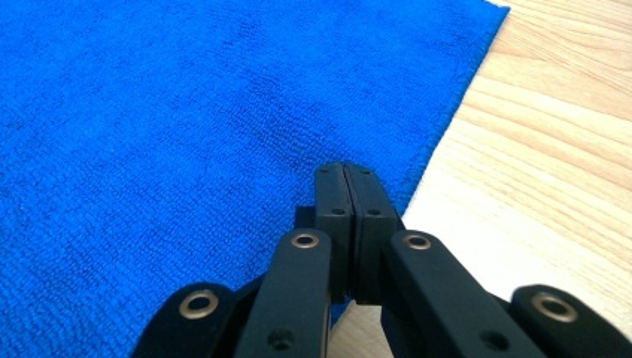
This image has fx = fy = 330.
Find the depth of pixel (348, 291). Use cm. -> Approximately 8.4 cm
Find the depth of pixel (146, 179). Use cm. -> Approximately 11.2 cm
Find the depth of pixel (352, 102). Use cm. -> Approximately 14.2 cm
Find the depth of pixel (130, 117). Use cm. -> Approximately 13.4 cm
Find the depth of pixel (149, 288). Use cm. -> Approximately 9.2 cm
Find the depth of pixel (377, 221). Use cm. -> Approximately 7.5 cm
Estimate depth: pixel (610, 33). Use cm. -> Approximately 16.1 cm
Between pixel (377, 221) and pixel (149, 288), what's the distance, in cm? -> Approximately 6.8 cm
